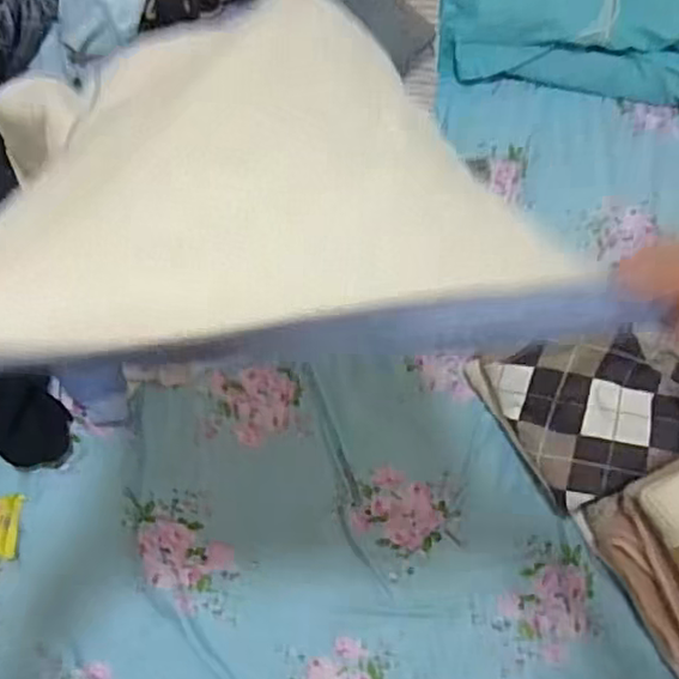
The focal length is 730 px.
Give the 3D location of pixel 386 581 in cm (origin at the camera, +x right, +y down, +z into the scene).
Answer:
(5.4, 28.8, 84.8)

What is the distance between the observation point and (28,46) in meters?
0.813

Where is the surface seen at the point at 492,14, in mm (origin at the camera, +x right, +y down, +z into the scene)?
(210, -450, 1096)

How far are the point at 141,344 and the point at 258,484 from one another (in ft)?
2.023

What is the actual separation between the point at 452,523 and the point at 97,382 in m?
0.473

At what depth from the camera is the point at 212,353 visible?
93.2 cm

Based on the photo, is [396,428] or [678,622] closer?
[678,622]

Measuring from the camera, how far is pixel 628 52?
3.633 ft

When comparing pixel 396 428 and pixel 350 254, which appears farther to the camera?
pixel 396 428

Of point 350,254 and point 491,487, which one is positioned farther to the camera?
point 491,487

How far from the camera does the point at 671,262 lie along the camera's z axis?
0.319 m

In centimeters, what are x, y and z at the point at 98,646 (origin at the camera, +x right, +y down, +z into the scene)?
(-27.1, 34.5, 77.1)

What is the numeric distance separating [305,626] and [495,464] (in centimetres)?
30.9

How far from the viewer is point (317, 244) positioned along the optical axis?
41.0 centimetres

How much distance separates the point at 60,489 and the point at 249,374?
0.904 ft

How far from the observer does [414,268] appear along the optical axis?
397 mm

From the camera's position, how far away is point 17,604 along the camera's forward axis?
2.564ft

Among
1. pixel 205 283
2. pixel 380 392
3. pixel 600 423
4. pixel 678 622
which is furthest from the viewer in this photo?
pixel 380 392

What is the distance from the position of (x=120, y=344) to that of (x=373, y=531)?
2.084 ft

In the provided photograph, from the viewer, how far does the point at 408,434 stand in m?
0.931

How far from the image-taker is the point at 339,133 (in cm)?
44.8

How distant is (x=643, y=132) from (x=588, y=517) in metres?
0.577

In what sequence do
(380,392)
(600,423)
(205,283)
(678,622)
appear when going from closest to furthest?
1. (205,283)
2. (678,622)
3. (600,423)
4. (380,392)
